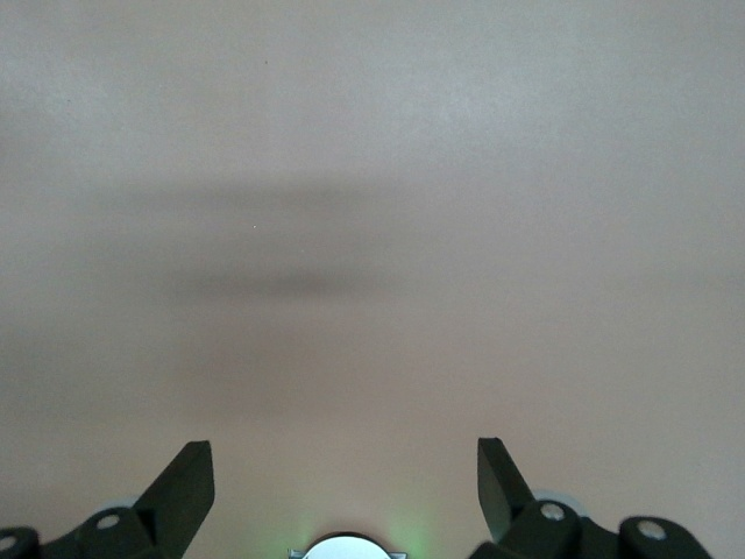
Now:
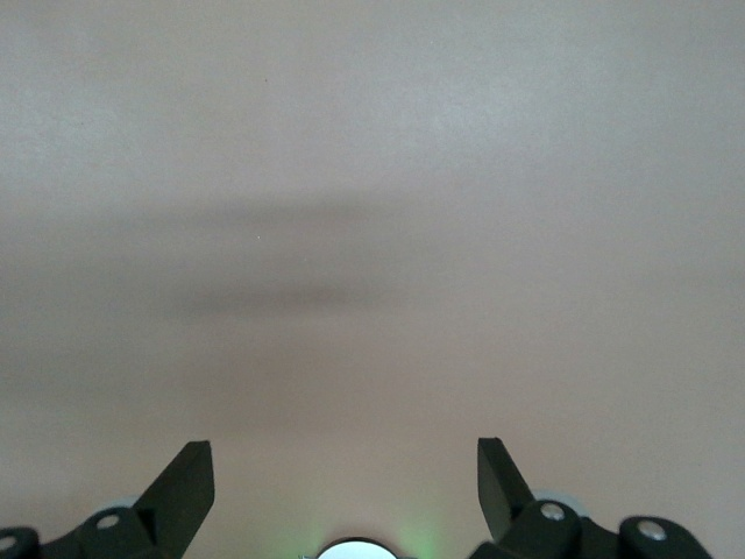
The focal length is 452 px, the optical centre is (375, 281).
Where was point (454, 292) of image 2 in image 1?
[455, 288]
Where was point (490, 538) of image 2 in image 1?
on the gripper
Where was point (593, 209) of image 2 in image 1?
[599, 207]
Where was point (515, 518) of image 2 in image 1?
on the gripper
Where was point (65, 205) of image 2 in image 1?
[50, 187]
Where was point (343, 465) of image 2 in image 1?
[336, 460]
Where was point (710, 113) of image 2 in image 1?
[723, 113]
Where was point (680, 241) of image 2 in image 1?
[685, 243]
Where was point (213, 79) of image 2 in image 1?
[210, 59]
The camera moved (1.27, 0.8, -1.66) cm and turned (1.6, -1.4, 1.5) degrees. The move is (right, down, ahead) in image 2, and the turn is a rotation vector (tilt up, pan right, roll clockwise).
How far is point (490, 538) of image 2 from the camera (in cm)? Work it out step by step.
In image 1: it moves with the camera, so can't triangulate
Estimated depth ≈ 70.2 cm
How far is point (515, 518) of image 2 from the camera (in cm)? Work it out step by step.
In image 1: it moves with the camera, so can't triangulate
Estimated depth ≈ 11.0 cm
